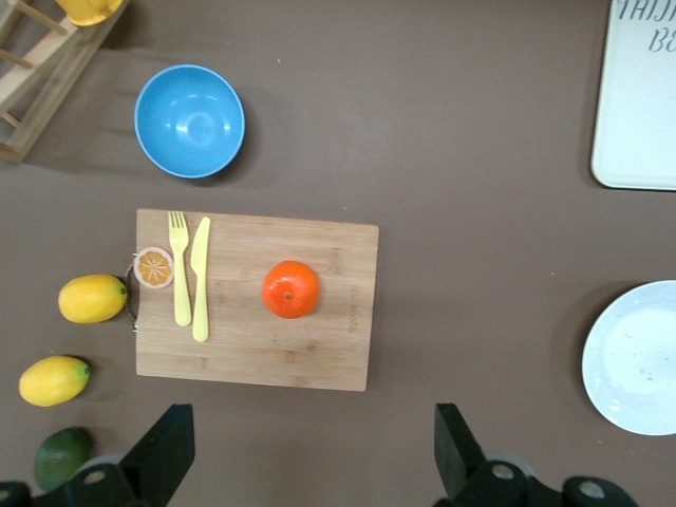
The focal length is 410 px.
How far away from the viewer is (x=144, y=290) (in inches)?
22.18

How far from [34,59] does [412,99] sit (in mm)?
464

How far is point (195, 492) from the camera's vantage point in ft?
2.03

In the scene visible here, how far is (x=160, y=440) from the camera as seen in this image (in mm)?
123

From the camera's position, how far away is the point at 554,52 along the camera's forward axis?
53.8cm

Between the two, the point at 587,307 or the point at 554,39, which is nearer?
the point at 554,39

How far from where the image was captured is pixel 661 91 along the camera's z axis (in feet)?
1.78

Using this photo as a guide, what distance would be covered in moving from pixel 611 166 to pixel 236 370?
59.1cm

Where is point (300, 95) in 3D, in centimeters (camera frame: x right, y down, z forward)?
(-5.5, -21.7, 54.4)

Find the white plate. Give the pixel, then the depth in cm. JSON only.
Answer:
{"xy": [640, 360], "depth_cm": 59.1}

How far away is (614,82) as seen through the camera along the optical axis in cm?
54.0

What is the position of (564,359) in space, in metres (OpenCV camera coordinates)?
(0.326, 0.148, 0.594)

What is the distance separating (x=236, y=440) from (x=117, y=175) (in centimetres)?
41.6

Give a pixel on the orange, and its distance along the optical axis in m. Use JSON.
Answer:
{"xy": [289, 288], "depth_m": 0.509}

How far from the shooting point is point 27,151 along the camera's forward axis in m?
0.55

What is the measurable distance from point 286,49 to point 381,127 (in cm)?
16.1

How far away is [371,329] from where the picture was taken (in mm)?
586

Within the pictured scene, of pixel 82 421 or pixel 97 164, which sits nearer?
pixel 97 164
